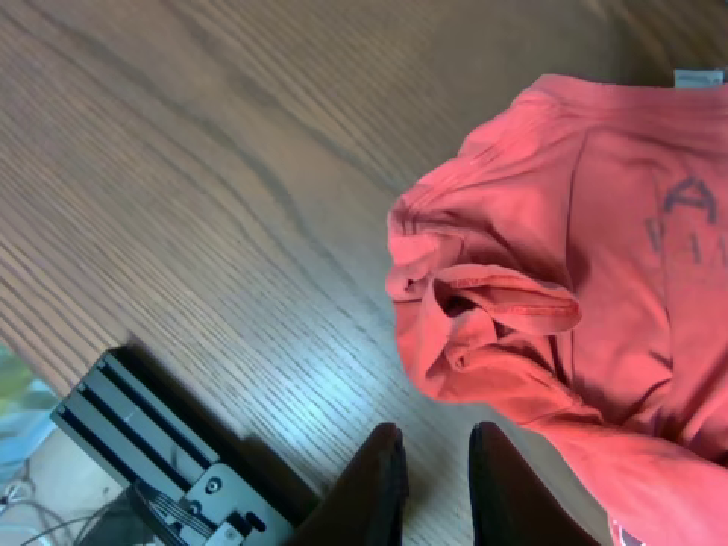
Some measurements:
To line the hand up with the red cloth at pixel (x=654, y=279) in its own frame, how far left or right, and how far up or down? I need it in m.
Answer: right: 0.139, down: 0.069
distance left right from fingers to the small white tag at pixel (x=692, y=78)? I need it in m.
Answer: right: 0.172
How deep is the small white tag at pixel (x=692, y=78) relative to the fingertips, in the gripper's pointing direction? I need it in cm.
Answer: 28.3
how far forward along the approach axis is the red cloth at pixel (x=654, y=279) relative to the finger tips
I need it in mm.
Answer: 210
